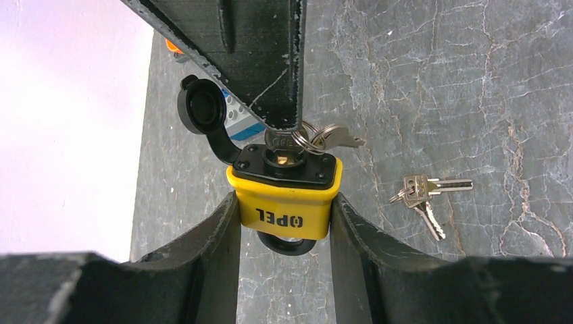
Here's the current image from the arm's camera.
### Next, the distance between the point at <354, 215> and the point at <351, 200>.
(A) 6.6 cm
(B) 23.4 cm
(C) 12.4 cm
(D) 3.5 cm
(C) 12.4 cm

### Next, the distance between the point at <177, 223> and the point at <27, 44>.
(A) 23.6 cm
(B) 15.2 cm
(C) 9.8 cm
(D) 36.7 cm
(D) 36.7 cm

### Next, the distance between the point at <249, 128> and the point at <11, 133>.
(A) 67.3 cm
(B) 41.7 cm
(B) 41.7 cm

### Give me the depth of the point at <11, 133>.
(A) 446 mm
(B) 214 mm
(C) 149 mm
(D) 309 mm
(A) 446 mm

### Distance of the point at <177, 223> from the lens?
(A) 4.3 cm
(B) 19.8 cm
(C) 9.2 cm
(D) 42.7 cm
(D) 42.7 cm

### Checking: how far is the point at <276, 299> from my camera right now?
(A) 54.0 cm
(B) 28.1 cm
(B) 28.1 cm

